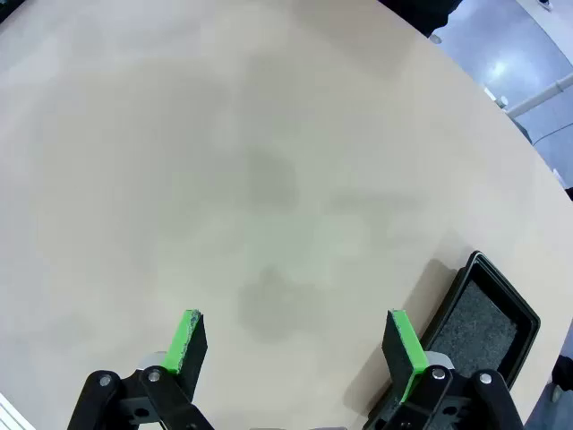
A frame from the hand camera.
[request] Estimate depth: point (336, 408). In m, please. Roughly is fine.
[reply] 0.24 m
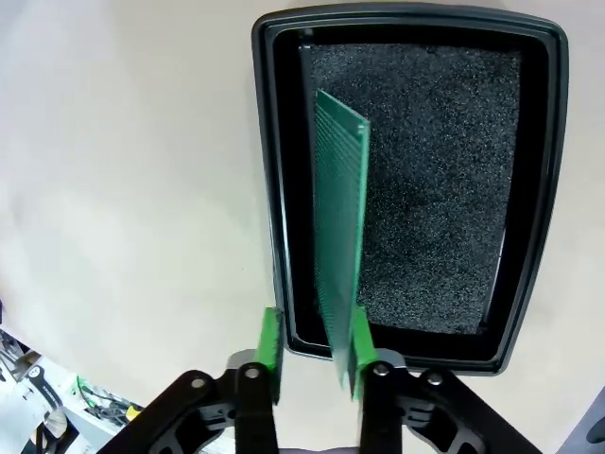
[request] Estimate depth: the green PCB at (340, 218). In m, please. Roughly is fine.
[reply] 0.14 m
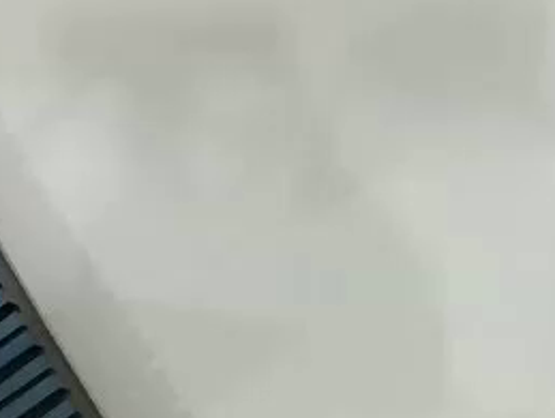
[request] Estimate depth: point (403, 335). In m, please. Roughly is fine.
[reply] 0.24 m
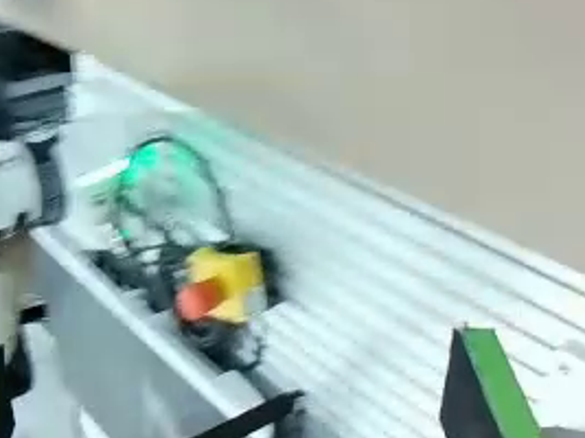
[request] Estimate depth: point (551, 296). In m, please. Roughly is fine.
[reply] 0.60 m
